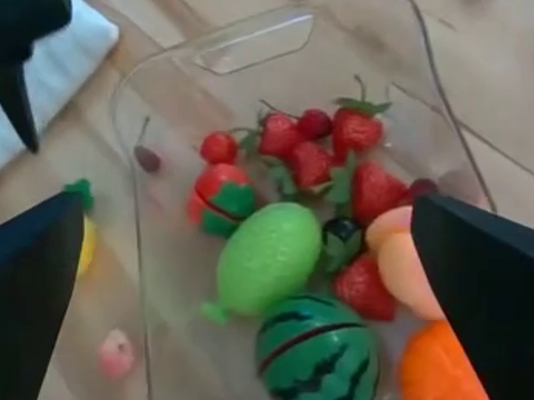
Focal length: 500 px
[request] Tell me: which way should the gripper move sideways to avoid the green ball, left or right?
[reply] Left.
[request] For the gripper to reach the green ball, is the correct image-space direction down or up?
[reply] Down.
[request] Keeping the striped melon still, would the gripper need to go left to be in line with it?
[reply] Nope.
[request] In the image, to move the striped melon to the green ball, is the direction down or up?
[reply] Up.
